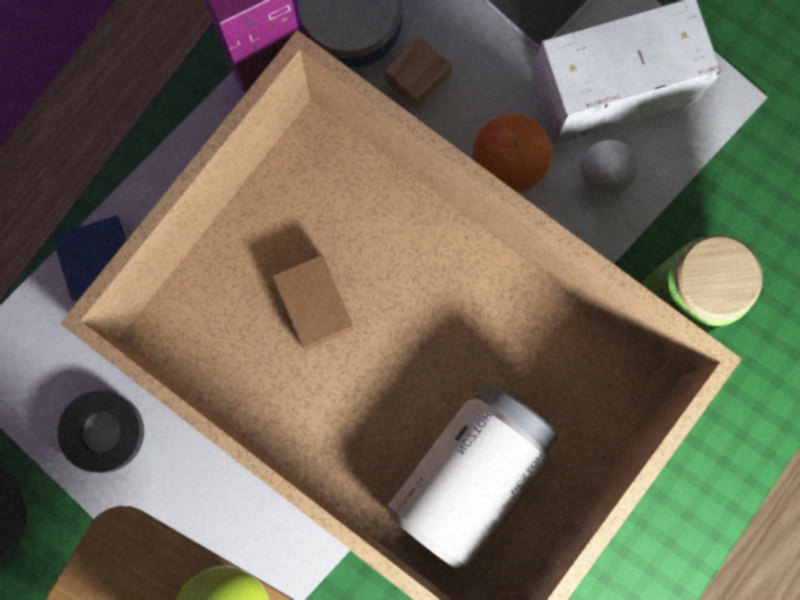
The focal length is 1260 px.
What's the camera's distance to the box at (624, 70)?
about 92.5 cm
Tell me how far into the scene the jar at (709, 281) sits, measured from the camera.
about 84.7 cm
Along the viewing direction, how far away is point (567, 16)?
about 100.1 cm
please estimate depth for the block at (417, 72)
about 97.5 cm
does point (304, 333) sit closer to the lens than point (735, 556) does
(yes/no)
yes
